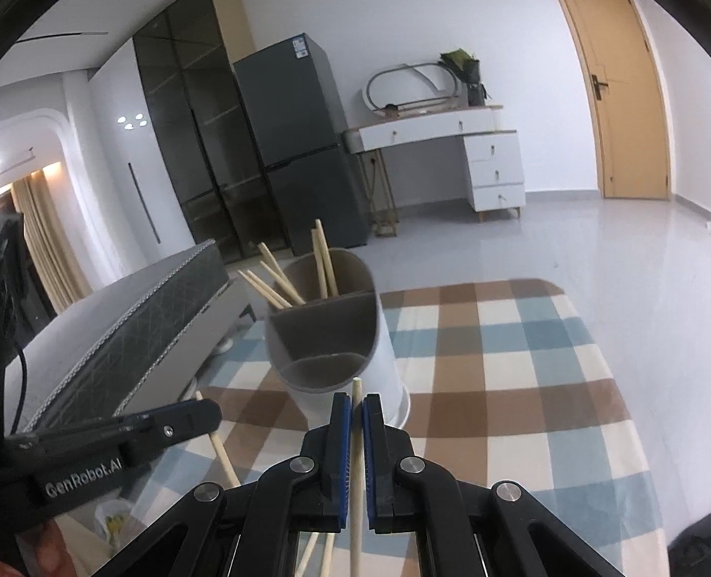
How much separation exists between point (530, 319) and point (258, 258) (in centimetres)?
200.0

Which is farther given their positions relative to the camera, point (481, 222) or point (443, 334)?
point (481, 222)

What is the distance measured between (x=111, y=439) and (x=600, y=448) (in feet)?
1.158

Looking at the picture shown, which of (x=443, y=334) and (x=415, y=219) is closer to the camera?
(x=443, y=334)

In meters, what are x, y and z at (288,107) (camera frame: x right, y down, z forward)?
(-0.380, -1.051, 1.538)

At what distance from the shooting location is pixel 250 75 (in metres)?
1.450

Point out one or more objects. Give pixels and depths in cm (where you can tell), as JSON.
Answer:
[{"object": "grey-and-white utensil holder", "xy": [344, 345]}, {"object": "dark fridge", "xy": [293, 144], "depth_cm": 164.5}]

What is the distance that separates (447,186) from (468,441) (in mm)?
2171

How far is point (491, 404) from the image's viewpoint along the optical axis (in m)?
0.294

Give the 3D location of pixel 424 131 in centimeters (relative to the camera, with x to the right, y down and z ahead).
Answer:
(37.9, -88.5, 154.8)

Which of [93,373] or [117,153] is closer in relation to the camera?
[93,373]

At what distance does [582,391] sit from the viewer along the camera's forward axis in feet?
0.857

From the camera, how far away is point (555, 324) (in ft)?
1.210

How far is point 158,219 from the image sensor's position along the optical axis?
2.134 meters

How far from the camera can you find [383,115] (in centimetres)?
190.5

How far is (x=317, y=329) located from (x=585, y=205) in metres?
2.382

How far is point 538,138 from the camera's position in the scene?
1800 mm

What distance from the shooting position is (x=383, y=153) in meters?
2.107
